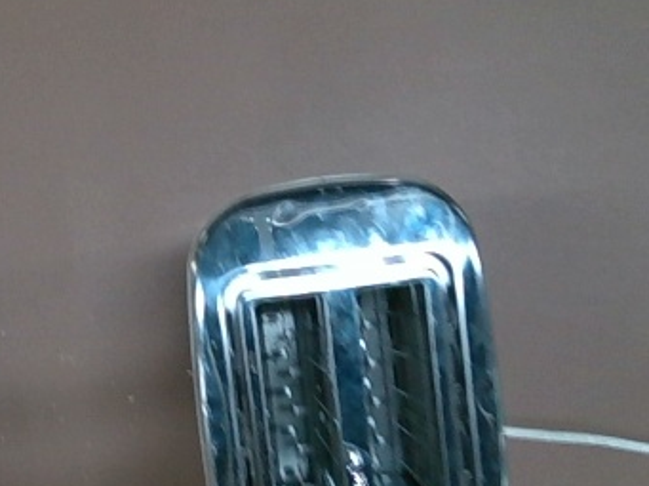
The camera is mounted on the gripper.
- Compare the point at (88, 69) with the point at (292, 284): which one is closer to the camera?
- The point at (292, 284)
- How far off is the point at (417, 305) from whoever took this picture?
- 15.8 inches
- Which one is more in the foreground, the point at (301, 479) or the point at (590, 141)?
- The point at (301, 479)
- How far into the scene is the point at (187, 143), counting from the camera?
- 21.8 inches
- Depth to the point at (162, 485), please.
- 21.1 inches
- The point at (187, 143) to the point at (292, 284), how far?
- 8.7 inches
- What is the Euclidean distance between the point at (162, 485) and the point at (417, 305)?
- 10.4 inches
